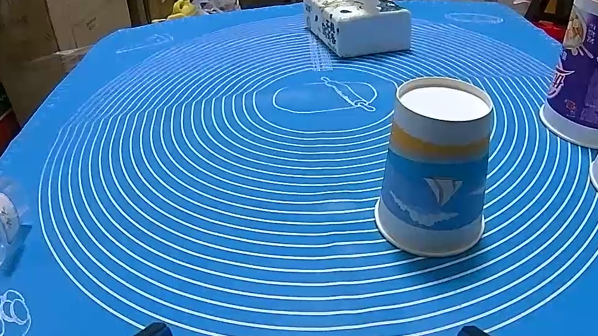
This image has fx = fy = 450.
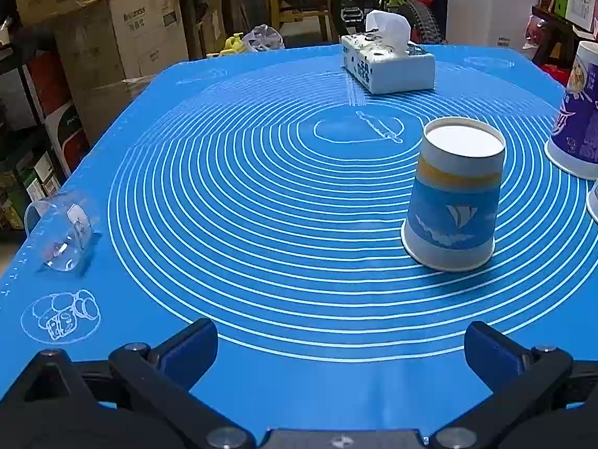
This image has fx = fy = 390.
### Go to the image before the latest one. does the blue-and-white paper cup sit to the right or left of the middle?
right

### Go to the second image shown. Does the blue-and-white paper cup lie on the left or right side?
right

